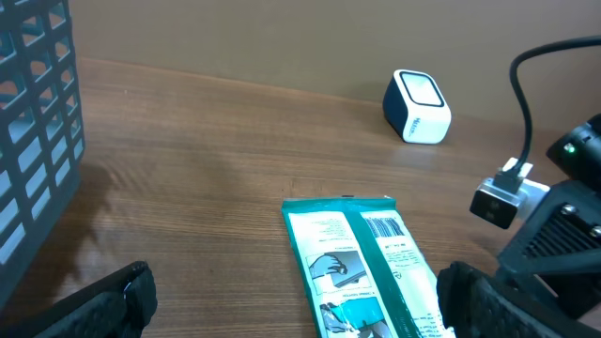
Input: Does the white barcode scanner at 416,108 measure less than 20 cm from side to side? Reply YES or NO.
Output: YES
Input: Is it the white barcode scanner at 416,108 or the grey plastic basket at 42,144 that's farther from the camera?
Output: The white barcode scanner
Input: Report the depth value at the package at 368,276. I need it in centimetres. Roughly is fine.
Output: 28 cm
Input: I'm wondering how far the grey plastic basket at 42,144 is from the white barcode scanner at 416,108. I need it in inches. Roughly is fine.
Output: 19 in
